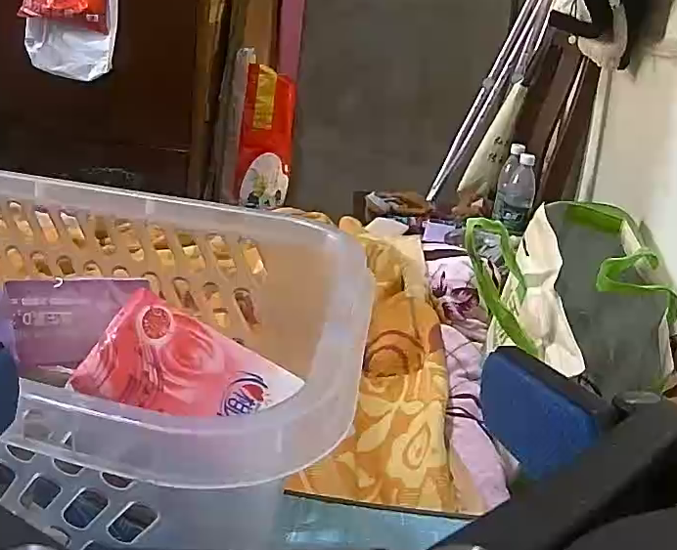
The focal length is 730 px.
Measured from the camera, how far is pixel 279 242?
1.140ft

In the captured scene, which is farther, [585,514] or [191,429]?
[191,429]

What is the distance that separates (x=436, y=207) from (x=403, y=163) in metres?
0.94

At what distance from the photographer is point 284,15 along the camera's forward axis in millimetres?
2550

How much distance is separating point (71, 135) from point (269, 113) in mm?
697

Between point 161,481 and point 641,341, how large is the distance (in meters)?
0.64

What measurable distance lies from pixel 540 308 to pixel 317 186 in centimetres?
203.5

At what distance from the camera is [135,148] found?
2384 millimetres

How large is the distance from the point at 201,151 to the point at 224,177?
0.466ft

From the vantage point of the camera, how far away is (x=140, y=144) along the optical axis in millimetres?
2377

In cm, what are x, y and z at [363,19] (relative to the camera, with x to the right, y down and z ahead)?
(10.1, -91.2, 250.6)

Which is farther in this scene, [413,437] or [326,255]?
[413,437]

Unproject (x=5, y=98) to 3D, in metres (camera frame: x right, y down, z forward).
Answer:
(-1.170, -0.608, 2.327)

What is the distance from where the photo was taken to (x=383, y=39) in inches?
99.71

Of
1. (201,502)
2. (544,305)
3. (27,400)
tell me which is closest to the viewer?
(27,400)

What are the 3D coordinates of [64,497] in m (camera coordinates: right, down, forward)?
(-0.085, 0.073, 0.214)

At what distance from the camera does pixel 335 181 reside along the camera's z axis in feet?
8.90

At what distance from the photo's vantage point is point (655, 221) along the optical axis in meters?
1.14

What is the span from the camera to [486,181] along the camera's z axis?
175.5 centimetres

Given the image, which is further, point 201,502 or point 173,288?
point 173,288

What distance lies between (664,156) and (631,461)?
3.868ft

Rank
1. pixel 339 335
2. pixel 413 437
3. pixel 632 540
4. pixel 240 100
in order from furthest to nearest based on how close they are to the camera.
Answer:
pixel 240 100 → pixel 413 437 → pixel 339 335 → pixel 632 540

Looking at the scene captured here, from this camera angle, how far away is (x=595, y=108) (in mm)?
1444
